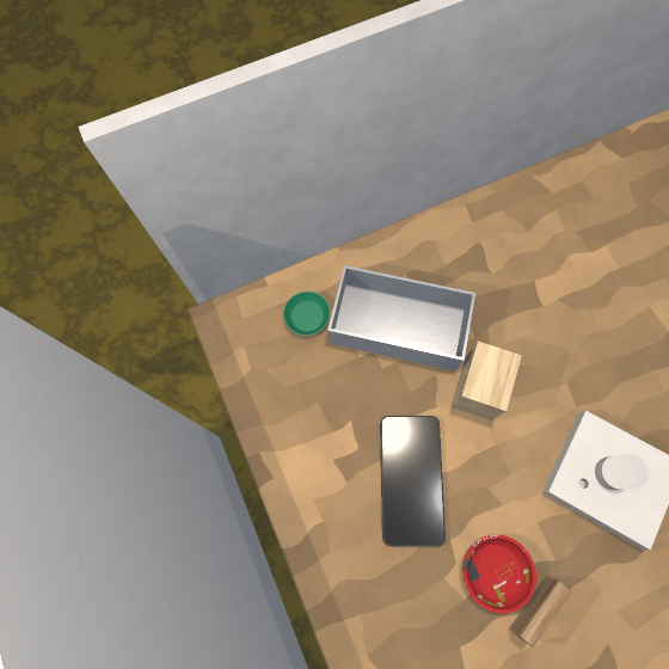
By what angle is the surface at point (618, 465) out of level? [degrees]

0°

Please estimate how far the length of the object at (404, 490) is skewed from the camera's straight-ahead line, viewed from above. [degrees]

4°

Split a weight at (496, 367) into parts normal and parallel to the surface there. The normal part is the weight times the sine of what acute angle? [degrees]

90°

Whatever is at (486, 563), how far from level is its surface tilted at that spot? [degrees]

0°

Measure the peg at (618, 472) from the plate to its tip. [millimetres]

18 mm

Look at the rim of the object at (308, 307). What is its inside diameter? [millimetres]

54 mm

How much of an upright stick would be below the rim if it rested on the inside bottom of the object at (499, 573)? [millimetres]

15 mm

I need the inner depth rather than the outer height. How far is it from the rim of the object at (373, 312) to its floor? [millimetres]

47 mm

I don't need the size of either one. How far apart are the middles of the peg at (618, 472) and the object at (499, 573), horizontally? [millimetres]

163 mm

